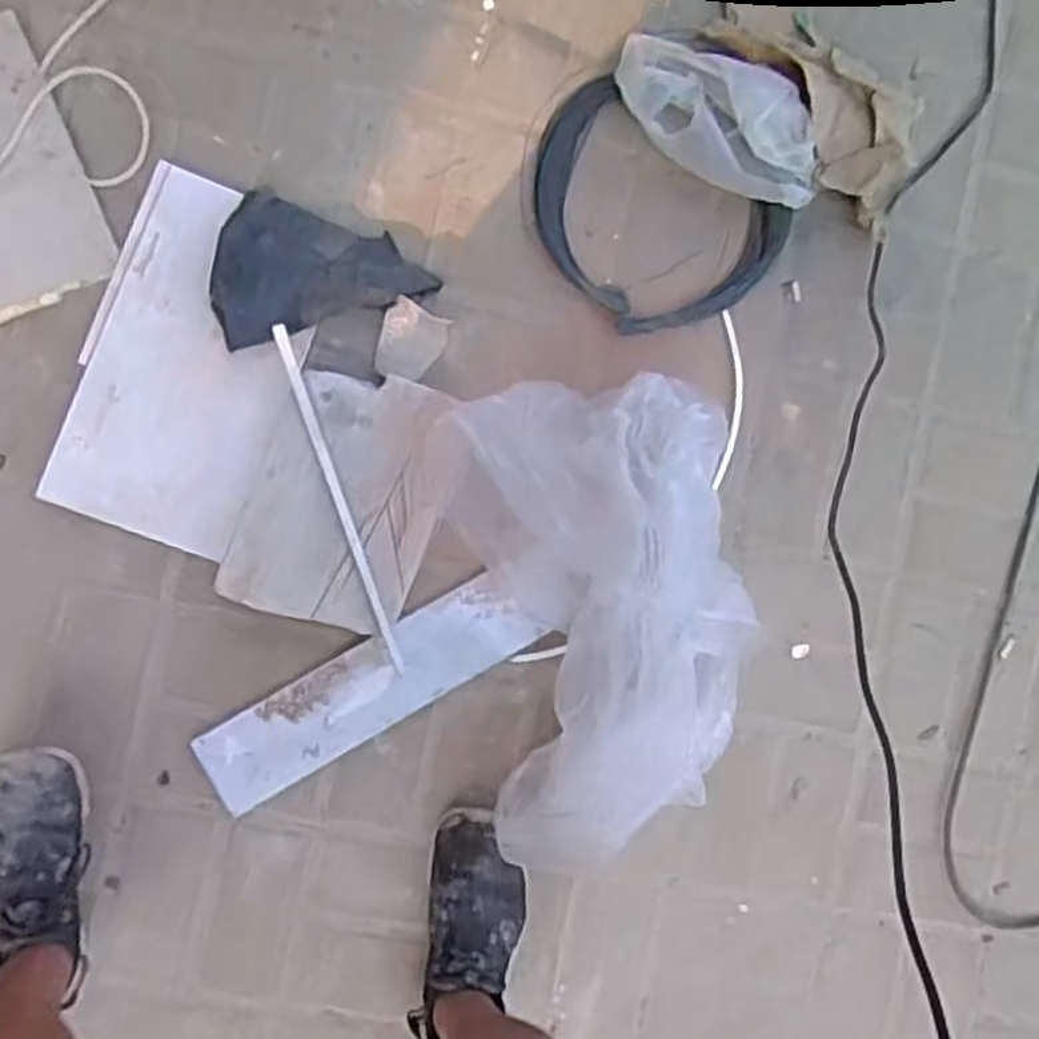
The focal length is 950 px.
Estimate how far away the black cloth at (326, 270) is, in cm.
106.1
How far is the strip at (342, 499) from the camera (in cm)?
103.3
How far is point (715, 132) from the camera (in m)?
1.068
